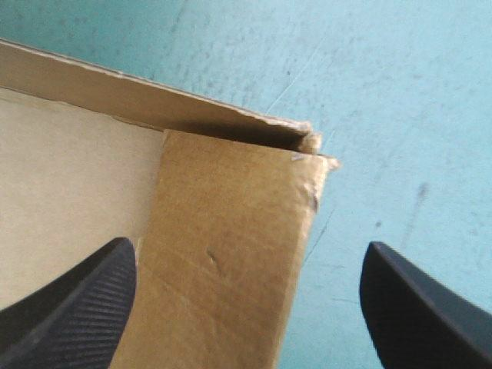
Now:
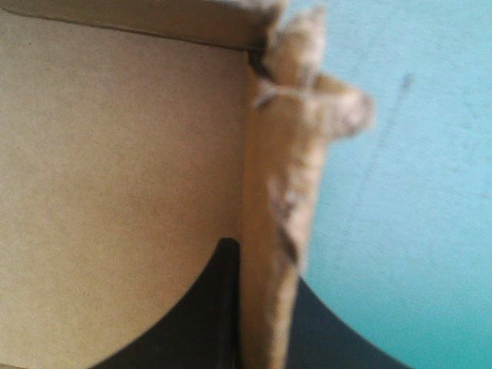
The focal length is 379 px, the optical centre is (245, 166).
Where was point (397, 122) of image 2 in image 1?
[420, 226]
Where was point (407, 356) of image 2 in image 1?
out of view
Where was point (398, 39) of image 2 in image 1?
[419, 154]
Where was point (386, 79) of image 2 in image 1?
[409, 187]
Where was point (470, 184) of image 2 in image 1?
[484, 286]
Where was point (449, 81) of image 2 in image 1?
[462, 193]
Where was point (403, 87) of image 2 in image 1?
[425, 195]
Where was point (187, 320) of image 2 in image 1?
on the gripper
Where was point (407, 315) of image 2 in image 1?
out of view
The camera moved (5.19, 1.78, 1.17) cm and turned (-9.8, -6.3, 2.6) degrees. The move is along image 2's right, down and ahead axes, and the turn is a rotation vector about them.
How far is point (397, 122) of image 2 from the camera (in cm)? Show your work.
In image 1: (420, 226)
Lens distortion: small
Without the rotation = (420, 226) rotated by (9.8, 6.3, -2.6) degrees = (472, 153)
Shift in x = 472 - 397 = 75 px
Pixels from centre = 472 - 245 = 227 px
Depth = (focal length * move right - pixels from centre * move ahead) / shift = (379 * 5.19 - 227 * 1.17) / 75 = (1967.01 - 265.59) / 75 = 1701.42 / 75 = 22.7 cm
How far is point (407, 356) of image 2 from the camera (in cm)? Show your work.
In image 1: out of view, so can't triangulate
Depth: about 24.8 cm
